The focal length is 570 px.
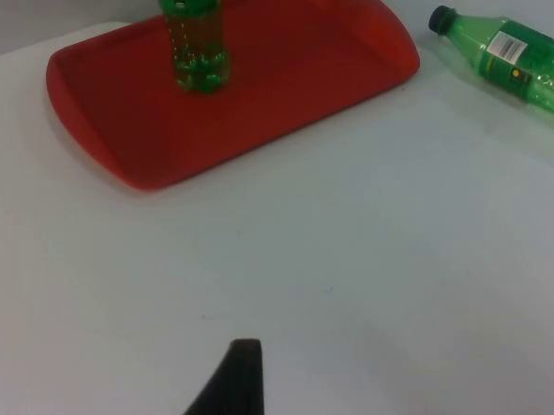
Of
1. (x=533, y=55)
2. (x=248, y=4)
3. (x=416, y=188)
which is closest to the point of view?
(x=416, y=188)

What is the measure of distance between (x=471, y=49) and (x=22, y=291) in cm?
49.3

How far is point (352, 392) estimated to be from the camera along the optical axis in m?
0.400

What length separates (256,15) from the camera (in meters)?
0.717

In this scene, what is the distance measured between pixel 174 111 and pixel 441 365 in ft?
1.183

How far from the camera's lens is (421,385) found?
1.323 ft

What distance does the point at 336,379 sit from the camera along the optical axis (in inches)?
16.00

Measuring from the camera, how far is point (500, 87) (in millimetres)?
618

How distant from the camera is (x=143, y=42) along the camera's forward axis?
0.680 metres

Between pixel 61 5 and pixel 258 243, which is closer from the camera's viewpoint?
pixel 258 243

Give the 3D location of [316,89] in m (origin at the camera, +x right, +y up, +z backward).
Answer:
(0.042, 0.126, -0.618)

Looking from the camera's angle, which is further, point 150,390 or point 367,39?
point 367,39

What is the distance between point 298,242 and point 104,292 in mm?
163

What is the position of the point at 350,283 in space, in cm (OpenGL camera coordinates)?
(5.9, -6.1, -46.0)

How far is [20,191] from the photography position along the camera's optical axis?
53.2 cm

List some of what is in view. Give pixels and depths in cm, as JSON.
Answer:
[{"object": "bottle", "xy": [192, 40], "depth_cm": 56.9}, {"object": "tray", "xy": [284, 88], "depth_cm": 62.0}]

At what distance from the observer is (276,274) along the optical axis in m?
0.466

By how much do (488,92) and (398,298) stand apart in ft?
0.939
